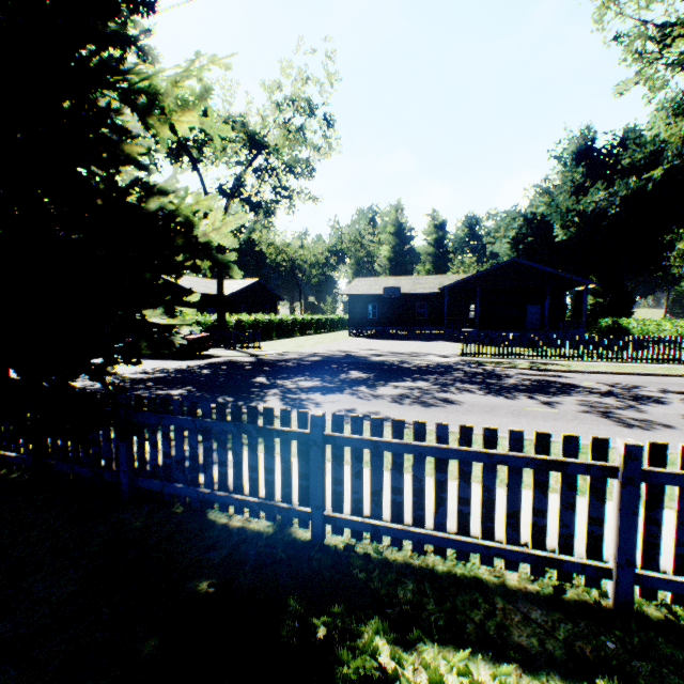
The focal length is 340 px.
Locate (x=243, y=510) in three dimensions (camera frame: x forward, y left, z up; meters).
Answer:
(3.72, 1.08, -1.83)

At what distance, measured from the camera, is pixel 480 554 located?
2.94m

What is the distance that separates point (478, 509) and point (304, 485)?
196 centimetres

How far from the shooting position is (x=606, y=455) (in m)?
2.63

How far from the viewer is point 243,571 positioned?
301 centimetres

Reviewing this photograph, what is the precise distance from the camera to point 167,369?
1448 cm

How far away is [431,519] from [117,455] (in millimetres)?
3821

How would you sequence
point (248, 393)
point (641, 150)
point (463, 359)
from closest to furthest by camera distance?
point (248, 393), point (463, 359), point (641, 150)

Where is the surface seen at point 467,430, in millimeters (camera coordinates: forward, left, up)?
(2934, -1077, -756)

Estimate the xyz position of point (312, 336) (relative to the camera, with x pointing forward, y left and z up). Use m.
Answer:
(38.41, 3.30, 0.66)

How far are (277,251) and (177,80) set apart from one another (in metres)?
74.4

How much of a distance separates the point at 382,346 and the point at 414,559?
21.8 meters

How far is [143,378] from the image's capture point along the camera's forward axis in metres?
12.3

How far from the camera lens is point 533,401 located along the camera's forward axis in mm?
8906

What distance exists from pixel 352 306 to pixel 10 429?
32.5m

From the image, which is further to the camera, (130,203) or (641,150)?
(641,150)

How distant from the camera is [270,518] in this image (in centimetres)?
362

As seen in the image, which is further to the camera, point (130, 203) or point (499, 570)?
point (130, 203)

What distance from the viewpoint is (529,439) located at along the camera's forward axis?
5875 mm

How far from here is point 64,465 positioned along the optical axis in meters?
4.51

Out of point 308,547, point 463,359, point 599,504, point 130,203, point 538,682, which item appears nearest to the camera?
point 538,682

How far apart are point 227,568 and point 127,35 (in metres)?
4.54

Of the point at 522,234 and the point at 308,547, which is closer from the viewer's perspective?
the point at 308,547
